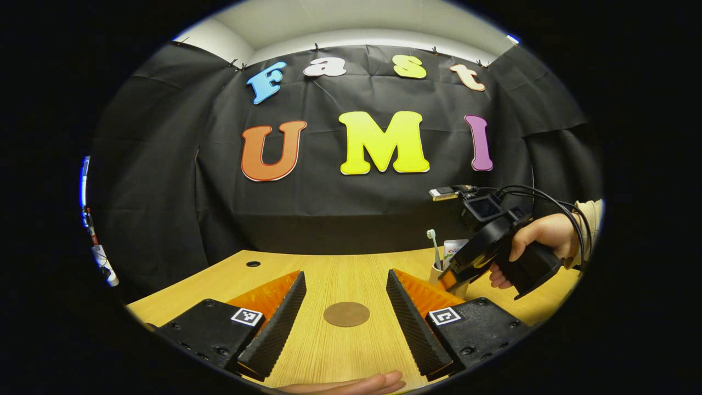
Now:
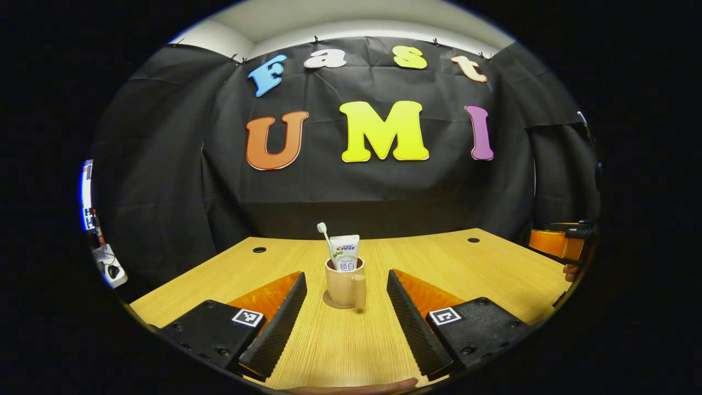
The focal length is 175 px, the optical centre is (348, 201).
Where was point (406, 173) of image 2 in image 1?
[406, 186]
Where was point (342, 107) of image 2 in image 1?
[341, 117]
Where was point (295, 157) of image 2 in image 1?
[292, 168]
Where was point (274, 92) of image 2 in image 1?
[272, 100]
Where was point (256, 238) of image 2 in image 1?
[250, 251]
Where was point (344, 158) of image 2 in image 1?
[343, 170]
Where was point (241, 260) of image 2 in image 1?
[234, 273]
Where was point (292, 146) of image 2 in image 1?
[289, 156]
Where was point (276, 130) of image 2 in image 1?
[272, 140]
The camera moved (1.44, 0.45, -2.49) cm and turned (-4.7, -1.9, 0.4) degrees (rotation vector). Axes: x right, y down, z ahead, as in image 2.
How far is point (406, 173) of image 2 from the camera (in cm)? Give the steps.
Match in image 1: (406, 186)
Lens distortion: small
With the camera's turn undone = (406, 186) rotated by (4.7, 1.9, -0.4) degrees = (413, 171)
Disparity in x = 413 − 406 = 7 px, too small to triangulate
Depth ≈ 63.9 cm
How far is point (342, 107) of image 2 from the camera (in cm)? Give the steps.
Match in image 1: (341, 117)
Lens distortion: too large to triangulate
Depth ≈ 62.5 cm
